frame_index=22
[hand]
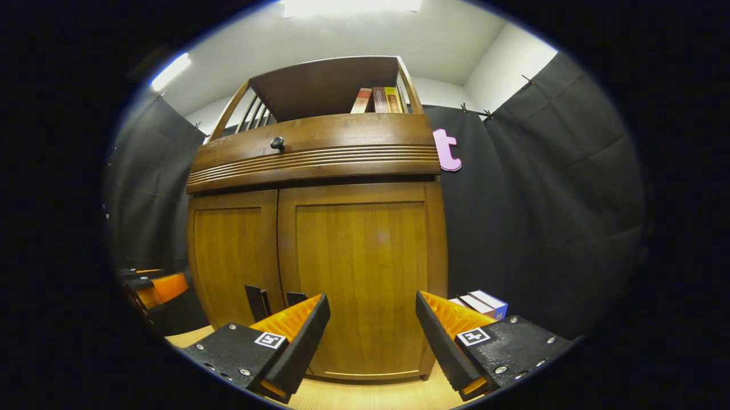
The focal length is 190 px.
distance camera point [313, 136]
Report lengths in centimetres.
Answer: around 30.5 cm
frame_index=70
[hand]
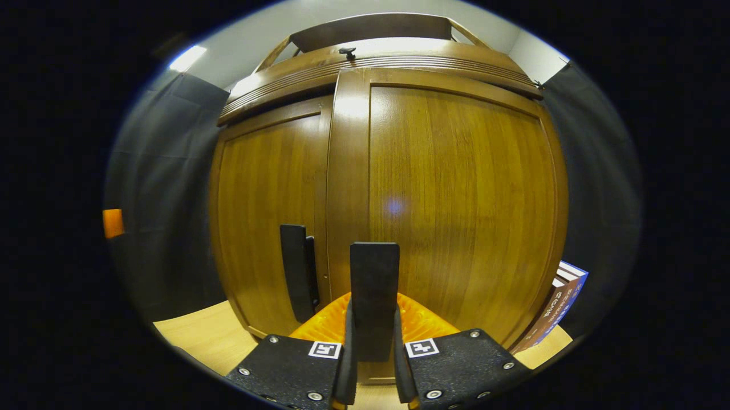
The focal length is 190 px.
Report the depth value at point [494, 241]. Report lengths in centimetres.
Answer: around 14.7 cm
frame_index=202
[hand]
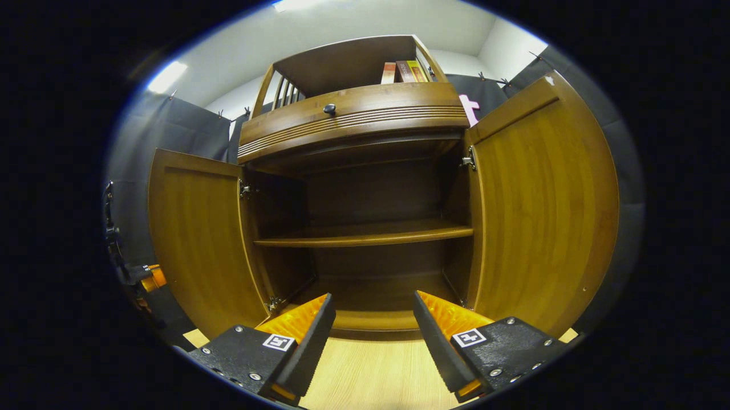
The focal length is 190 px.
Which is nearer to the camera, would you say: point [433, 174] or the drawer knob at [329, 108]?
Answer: the drawer knob at [329, 108]
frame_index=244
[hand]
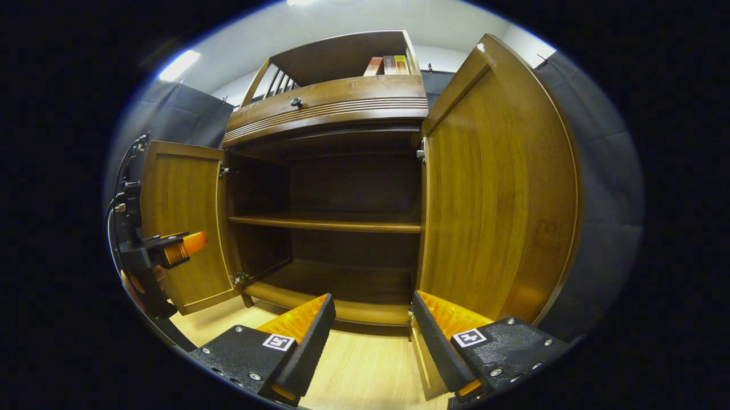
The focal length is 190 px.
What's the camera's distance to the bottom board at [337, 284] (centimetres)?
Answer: around 63.0 cm
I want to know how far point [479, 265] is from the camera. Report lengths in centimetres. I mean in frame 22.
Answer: around 74.6 cm
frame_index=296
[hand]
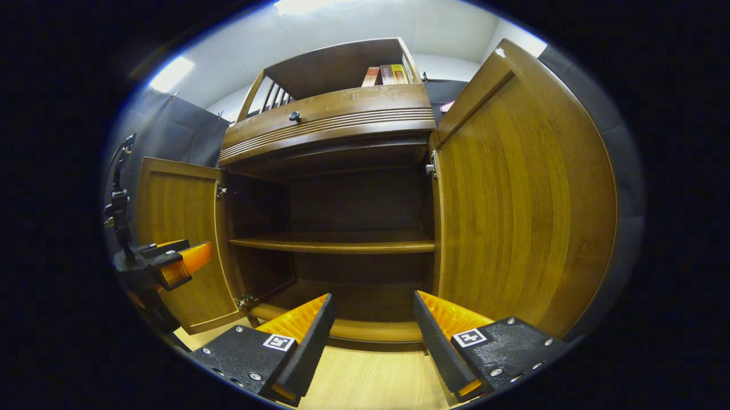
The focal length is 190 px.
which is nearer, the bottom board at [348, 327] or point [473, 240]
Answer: point [473, 240]
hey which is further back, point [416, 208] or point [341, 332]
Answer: point [416, 208]
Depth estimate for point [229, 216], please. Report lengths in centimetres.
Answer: around 44.0 cm
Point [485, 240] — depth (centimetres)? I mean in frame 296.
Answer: around 15.4 cm
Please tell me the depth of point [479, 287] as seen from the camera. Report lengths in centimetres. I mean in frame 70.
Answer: around 15.1 cm
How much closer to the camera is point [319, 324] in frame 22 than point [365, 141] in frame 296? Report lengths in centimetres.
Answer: 23.2 cm
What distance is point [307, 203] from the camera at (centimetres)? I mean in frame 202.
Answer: around 79.3 cm
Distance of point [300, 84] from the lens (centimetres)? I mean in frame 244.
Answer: around 72.7 cm
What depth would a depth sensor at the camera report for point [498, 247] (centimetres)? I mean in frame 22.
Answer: around 74.5 cm
